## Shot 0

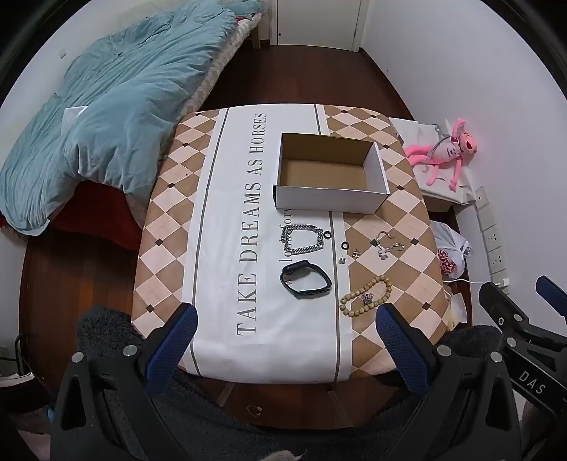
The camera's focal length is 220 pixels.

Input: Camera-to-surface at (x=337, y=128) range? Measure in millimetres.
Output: 449
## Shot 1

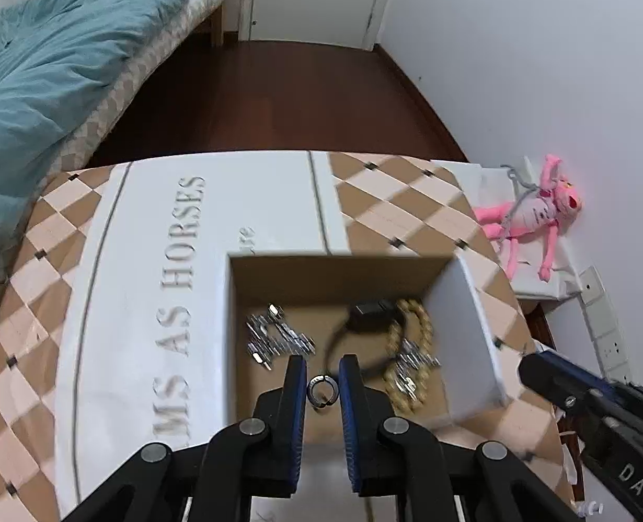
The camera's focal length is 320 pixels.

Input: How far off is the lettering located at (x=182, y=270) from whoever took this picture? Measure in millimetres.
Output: 264
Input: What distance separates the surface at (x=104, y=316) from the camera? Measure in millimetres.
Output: 226
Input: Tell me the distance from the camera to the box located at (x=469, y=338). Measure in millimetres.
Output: 213
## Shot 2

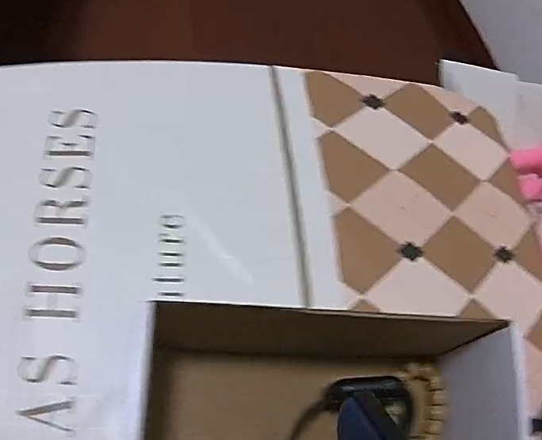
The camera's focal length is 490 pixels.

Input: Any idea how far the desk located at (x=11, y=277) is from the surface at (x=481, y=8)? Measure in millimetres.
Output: 1266
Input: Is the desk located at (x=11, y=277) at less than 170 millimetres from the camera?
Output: no
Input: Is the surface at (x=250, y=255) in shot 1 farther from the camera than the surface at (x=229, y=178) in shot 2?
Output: no
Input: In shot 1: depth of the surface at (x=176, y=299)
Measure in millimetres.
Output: 248
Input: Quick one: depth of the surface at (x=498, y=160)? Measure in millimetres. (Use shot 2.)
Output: 363
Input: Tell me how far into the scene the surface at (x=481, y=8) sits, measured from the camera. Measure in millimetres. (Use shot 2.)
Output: 1103
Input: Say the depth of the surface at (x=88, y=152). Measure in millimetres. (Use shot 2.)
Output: 277
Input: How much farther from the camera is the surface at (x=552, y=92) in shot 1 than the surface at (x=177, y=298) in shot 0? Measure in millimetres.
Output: 334
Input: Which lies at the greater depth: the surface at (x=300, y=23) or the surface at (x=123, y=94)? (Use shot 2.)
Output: surface at (x=300, y=23)
